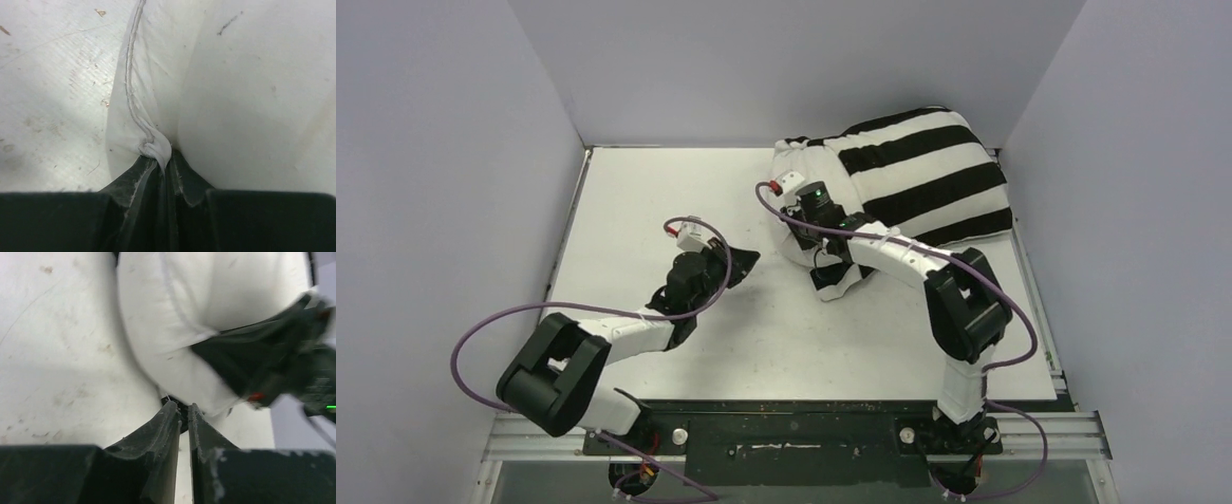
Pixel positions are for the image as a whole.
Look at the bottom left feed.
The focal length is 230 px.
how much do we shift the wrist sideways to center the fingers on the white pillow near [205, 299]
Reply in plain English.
Compared with the fingertips, the white pillow near [205, 299] sits off to the side by 1.9cm right.
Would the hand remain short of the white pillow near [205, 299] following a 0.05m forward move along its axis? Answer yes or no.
yes
